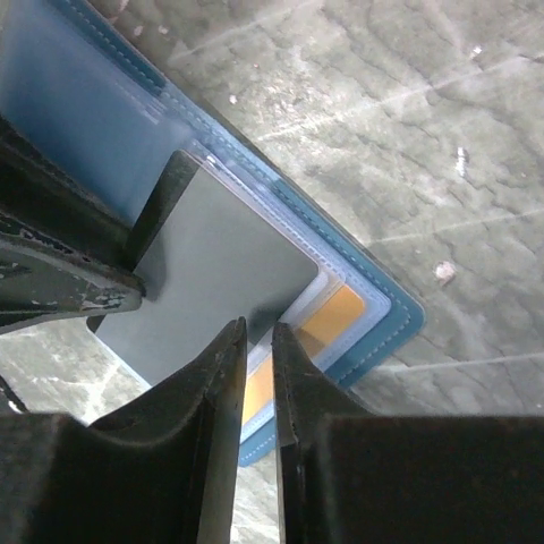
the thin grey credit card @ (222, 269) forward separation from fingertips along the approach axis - 1.9 cm
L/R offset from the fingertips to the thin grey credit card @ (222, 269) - 1.1 cm left
